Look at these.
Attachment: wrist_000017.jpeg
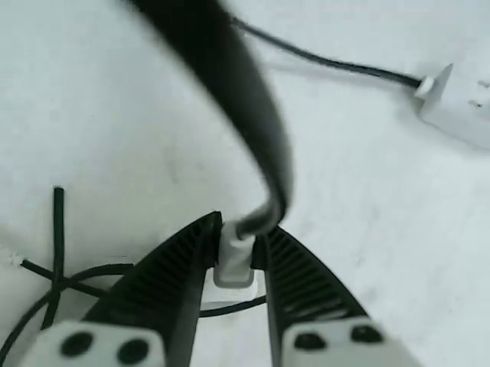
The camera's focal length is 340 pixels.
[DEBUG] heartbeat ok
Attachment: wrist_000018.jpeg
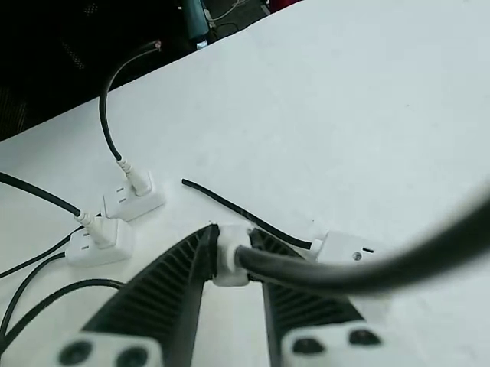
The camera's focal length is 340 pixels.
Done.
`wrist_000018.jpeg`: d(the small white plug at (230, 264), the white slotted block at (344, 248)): 12 cm
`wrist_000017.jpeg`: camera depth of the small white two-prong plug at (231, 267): 13 cm
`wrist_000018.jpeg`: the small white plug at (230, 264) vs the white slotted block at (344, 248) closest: The small white plug
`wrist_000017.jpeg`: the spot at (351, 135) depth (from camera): 19 cm
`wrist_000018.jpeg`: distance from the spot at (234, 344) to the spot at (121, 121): 25 cm
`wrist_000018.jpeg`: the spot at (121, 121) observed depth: 37 cm
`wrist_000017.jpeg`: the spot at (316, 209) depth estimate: 18 cm
